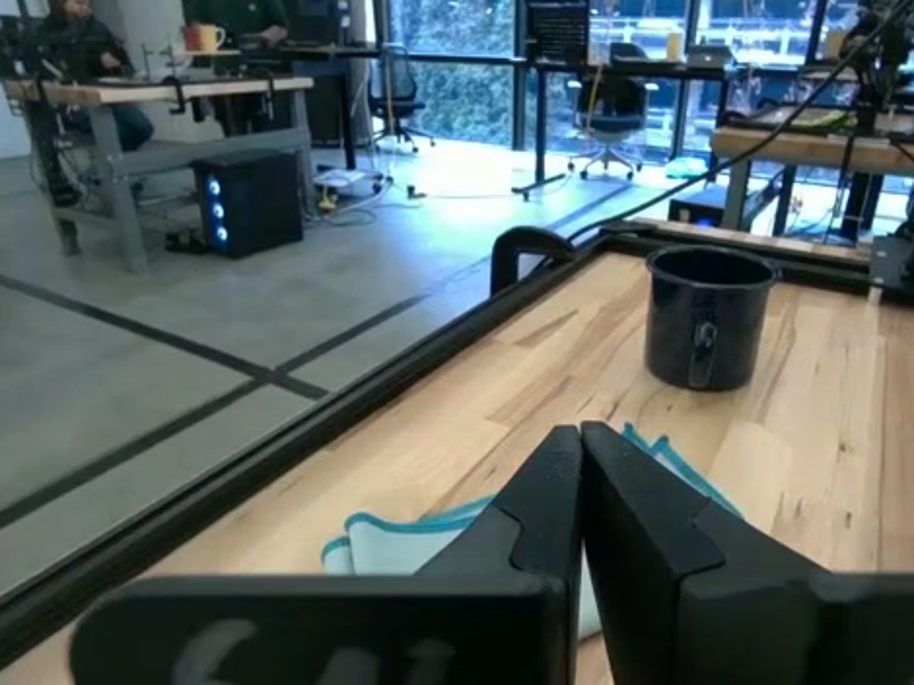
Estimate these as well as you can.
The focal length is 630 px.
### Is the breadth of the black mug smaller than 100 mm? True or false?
true

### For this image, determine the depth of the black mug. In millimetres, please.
Around 469 mm.

